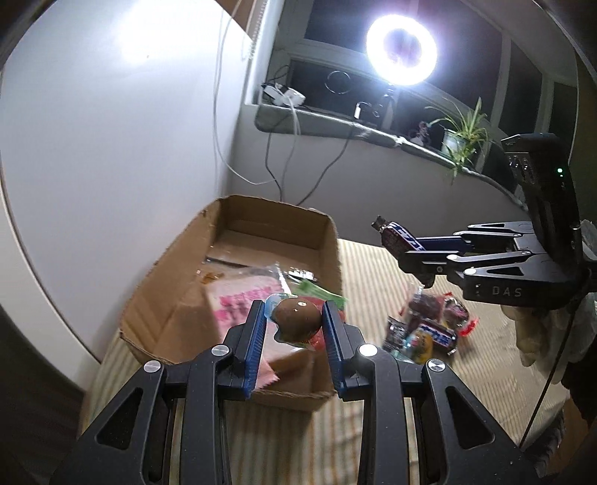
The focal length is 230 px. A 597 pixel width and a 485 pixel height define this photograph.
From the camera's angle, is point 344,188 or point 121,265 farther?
point 344,188

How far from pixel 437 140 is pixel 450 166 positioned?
805 mm

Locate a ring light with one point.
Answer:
(401, 49)

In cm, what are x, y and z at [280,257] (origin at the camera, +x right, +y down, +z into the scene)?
(-1.9, 1.4, 32.5)

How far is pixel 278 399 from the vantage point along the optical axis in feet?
0.423

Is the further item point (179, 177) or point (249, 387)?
point (179, 177)

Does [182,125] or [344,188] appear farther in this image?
[344,188]

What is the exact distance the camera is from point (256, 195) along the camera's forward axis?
0.698 meters

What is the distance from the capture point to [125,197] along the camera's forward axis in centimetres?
19.3

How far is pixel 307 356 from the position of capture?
182mm

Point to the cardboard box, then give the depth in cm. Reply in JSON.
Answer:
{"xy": [178, 261], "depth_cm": 22.4}

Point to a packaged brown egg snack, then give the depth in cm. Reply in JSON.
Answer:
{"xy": [298, 321], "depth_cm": 11.1}

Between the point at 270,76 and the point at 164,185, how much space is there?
1165 mm

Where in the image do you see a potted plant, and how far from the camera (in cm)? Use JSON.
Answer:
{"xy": [461, 131], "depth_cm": 57.6}

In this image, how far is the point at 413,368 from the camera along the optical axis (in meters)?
0.070

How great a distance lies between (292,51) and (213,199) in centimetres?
112.5

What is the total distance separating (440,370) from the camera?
0.061 m

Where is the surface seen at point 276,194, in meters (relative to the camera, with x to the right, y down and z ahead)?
(-0.053, -0.162, 0.695)

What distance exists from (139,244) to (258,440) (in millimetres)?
253

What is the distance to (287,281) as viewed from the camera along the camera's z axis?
0.289 metres

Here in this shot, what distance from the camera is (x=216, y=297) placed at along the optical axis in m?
0.197
